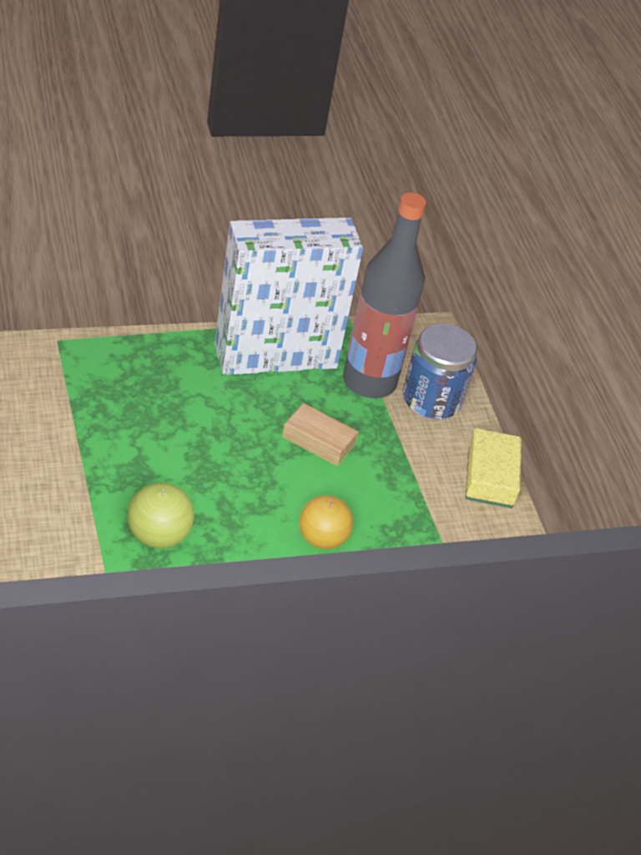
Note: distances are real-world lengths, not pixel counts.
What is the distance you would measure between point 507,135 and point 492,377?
36.93 inches

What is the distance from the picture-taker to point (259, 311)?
176.6 cm

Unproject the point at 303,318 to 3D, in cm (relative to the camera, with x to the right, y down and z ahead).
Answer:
(-2.2, -14.2, 179.3)

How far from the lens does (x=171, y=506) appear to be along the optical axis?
1.576 meters

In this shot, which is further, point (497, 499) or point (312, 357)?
point (312, 357)

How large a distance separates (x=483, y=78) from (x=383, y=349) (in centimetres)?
221.5

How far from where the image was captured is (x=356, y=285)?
3.096 meters

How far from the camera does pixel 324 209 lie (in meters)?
3.272

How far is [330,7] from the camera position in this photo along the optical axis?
10.545 ft

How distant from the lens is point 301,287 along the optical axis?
175.2 cm

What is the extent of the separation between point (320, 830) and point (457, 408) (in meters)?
0.778

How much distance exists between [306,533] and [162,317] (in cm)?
138.7

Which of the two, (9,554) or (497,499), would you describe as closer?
(9,554)

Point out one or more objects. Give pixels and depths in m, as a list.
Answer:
- bottle (387, 307): 1.732 m
- sponge (493, 468): 1.741 m

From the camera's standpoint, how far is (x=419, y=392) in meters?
1.810

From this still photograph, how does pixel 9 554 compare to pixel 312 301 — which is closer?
pixel 9 554

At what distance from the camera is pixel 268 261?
5.601 feet

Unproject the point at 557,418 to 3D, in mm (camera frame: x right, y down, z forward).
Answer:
(498, -18, 2894)
